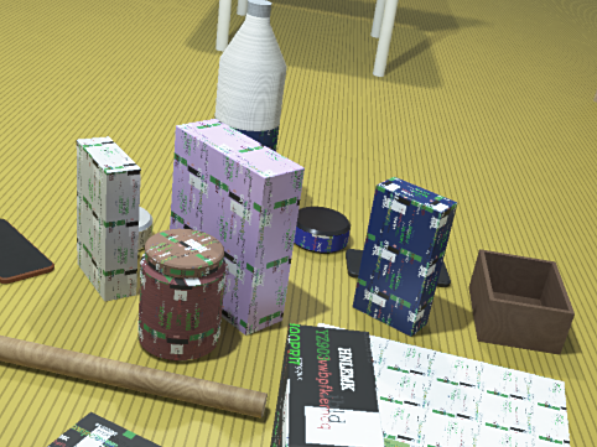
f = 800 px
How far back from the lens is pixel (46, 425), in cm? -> Roughly 74.9cm from the viewpoint.
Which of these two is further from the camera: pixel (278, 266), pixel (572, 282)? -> Pixel (572, 282) sits farther back.
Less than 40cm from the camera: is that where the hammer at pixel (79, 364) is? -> No
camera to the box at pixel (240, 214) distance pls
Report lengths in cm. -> The box at pixel (240, 214) sits about 86.9cm away.
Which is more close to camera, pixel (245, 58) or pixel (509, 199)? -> I'd say pixel (245, 58).
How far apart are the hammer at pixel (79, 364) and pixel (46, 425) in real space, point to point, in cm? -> Roughly 7.2cm.
